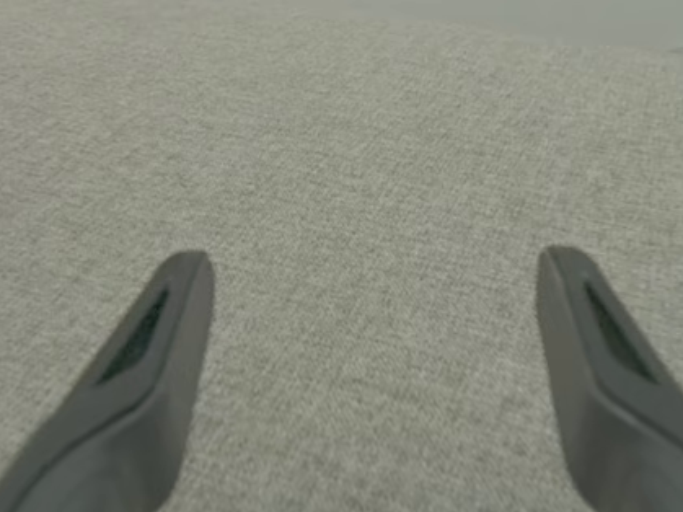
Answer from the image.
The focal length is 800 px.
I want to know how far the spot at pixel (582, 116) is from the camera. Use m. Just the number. 0.227
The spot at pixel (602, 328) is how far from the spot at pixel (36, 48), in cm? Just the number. 25.4
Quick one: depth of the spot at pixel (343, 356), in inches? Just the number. 6.1
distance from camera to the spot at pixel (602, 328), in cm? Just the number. 9.0
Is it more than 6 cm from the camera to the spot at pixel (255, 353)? Yes
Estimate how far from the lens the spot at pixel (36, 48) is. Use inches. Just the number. 11.3
